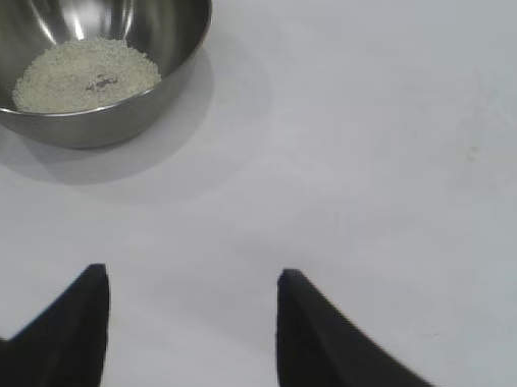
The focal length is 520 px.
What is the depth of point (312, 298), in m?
0.105
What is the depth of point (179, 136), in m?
0.319
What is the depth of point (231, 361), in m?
0.245
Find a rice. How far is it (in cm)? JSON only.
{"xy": [78, 74], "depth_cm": 33.8}
